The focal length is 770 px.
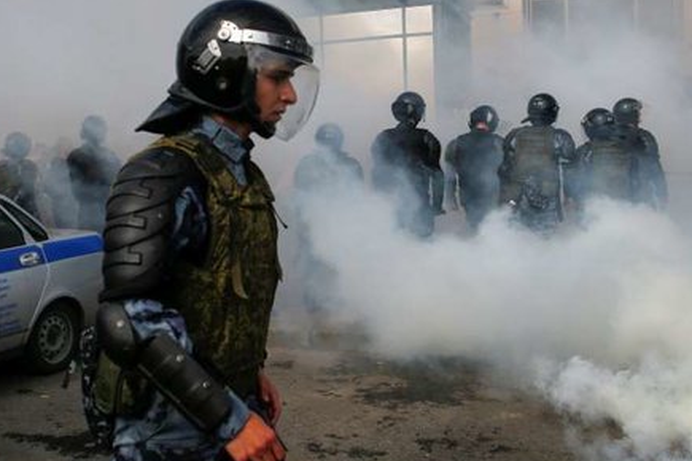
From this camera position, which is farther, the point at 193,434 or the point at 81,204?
the point at 81,204

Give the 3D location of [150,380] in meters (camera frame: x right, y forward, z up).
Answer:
(-0.39, 1.57, -0.30)

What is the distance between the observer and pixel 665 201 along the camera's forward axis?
684 centimetres

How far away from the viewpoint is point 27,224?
16.9 feet

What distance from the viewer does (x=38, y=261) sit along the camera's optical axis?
4990 millimetres

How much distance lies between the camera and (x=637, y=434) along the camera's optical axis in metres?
3.57

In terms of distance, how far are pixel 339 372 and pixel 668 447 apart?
2168 millimetres

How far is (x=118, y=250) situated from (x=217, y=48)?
0.53 m

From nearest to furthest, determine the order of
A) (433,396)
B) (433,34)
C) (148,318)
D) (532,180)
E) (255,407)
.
(148,318)
(255,407)
(433,396)
(532,180)
(433,34)

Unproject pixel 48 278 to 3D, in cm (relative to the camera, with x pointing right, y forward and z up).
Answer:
(-192, 502, -31)

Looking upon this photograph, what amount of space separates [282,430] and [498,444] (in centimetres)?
110

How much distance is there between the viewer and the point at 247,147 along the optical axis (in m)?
1.86

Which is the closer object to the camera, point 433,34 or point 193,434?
point 193,434

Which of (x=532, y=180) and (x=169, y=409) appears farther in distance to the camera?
(x=532, y=180)

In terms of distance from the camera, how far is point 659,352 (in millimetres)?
4066

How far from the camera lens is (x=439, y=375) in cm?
483

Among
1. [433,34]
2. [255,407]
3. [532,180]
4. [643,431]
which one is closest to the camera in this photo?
[255,407]

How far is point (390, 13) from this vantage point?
38.2 feet

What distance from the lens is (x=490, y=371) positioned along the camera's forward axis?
16.0 feet

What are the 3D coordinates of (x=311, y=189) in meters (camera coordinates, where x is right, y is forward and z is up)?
(-0.30, 6.63, 0.35)

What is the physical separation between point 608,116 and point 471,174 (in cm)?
135

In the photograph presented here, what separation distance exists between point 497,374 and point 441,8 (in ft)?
25.8

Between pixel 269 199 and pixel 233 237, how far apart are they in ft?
0.71
